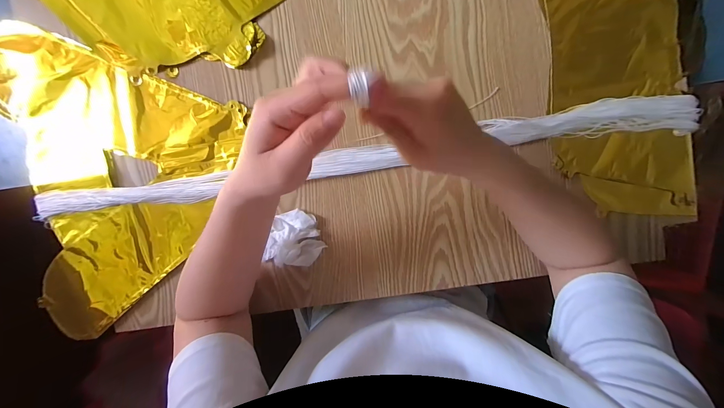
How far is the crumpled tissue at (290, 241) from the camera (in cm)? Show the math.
Endpoints: (265, 246), (327, 246)
Real size ≈ 7.7 cm
Size in the image = 327 − 265 = 62 px
Focal length ≈ 310 px
Depth = focal length × real size / size in the image = 310 × 7.7 / 62 = 38.5 cm
